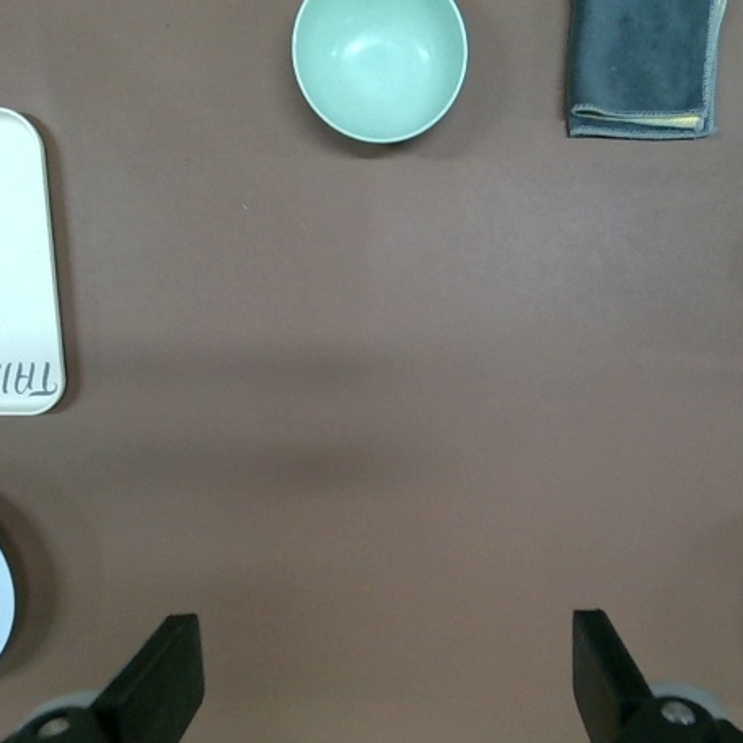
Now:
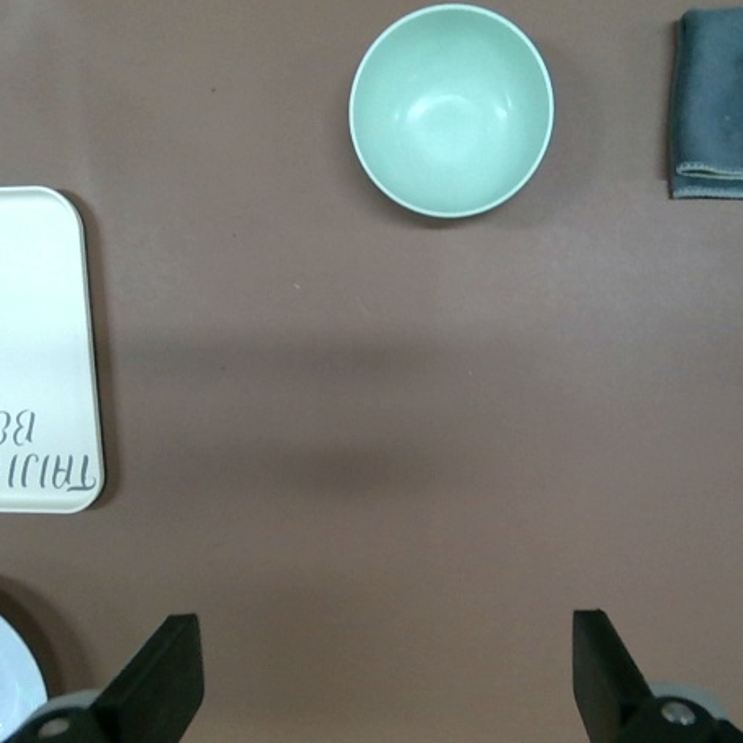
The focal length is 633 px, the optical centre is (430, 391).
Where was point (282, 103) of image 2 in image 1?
[231, 41]
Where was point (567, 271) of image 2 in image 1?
[482, 197]
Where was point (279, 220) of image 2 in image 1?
[229, 147]
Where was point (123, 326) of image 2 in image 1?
[82, 242]
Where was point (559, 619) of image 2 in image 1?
[476, 503]
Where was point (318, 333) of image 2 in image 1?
[264, 249]
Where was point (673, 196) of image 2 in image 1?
[570, 134]
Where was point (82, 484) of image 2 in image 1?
[43, 389]
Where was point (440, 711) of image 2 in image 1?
[373, 587]
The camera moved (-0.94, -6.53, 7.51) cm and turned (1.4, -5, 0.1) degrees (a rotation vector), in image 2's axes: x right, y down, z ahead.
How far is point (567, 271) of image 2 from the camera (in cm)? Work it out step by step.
Same point in image 1: (482, 197)
Lens distortion: small
Without the rotation = (482, 197) rotated by (-1.4, 5, -0.1) degrees = (537, 212)
Shift in y = 212 − 271 = -59 px
Pixels from centre = 212 − 391 = -179 px
Depth = (focal length × move down − pixels from centre × move ahead) / shift = (633 × (-6.53) − (-179) × 7.51) / (-59) = (-4133.49 − (-1344.29)) / (-59) = -2789.2 / (-59) = 47.3 cm
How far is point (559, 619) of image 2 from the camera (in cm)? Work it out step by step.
Same point in image 1: (476, 503)
Lens distortion: small
Without the rotation = (476, 503) rotated by (-1.4, 5, -0.1) degrees = (533, 520)
Shift in y = 520 − 619 = -99 px
Pixels from centre = 520 − 391 = 129 px
Depth = (focal length × move down − pixels from centre × move ahead) / shift = (633 × (-6.53) − 129 × 7.51) / (-99) = (-4133.49 − 968.79) / (-99) = -5102.28 / (-99) = 51.5 cm
